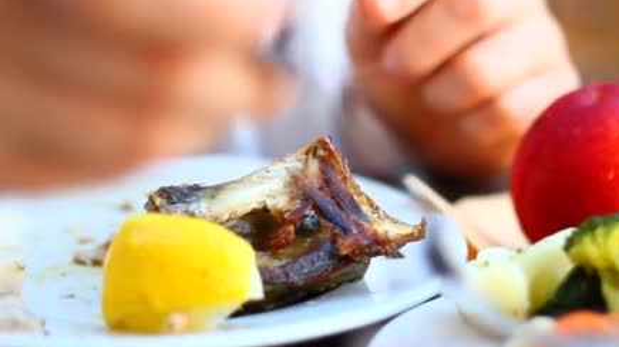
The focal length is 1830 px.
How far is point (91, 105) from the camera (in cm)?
45.1
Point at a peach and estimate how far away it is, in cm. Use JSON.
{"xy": [605, 162], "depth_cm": 73.4}
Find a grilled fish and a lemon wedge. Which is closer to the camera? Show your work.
Grilled fish: pixel (296, 223), depth ~ 64.4 cm
Lemon wedge: pixel (175, 275), depth ~ 58.3 cm
Depths: 58.3 < 64.4
Closer to the camera: lemon wedge
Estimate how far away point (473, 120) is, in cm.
89.8
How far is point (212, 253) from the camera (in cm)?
58.5
